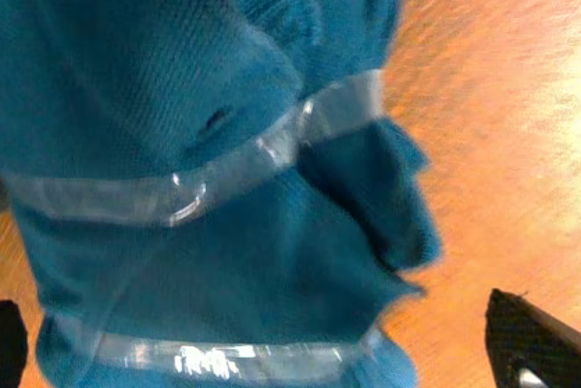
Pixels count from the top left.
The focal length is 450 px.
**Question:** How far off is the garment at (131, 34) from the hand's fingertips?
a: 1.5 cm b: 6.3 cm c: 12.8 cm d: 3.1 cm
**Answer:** b

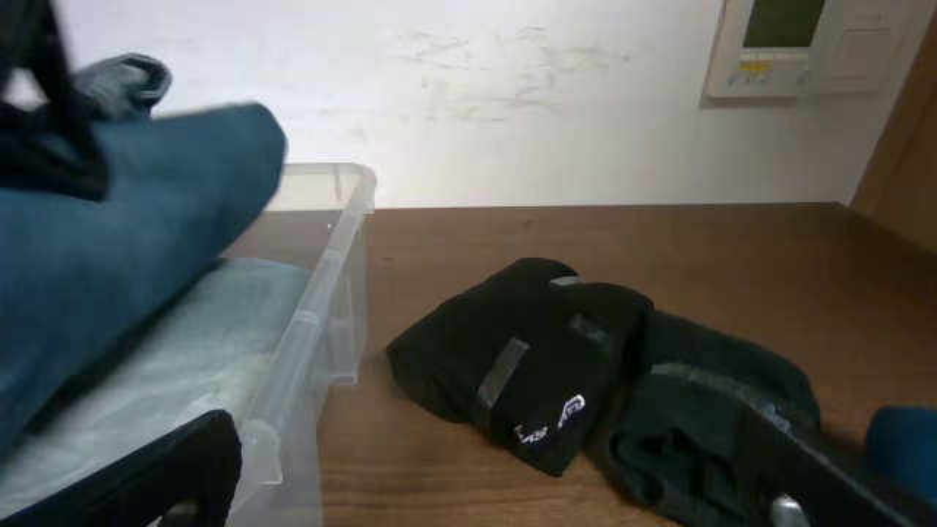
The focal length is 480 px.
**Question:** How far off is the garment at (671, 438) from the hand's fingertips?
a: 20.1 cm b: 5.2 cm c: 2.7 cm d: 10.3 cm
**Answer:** a

